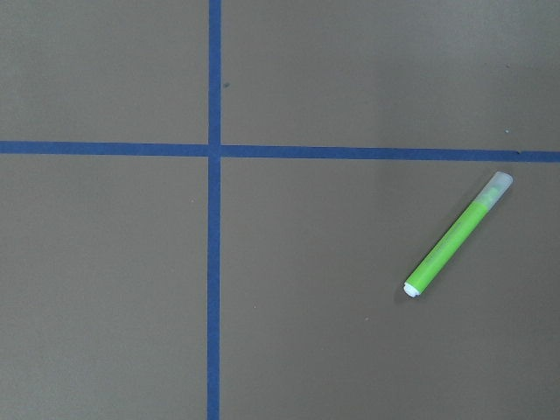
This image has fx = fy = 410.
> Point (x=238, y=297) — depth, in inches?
13.3 in
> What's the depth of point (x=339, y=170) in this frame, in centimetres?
34.6 cm
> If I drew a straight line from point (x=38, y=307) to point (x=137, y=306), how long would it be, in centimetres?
7.8 cm
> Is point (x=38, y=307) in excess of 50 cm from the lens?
No
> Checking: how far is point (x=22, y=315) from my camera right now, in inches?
12.8 in
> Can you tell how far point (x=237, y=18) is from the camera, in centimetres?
33.9 cm
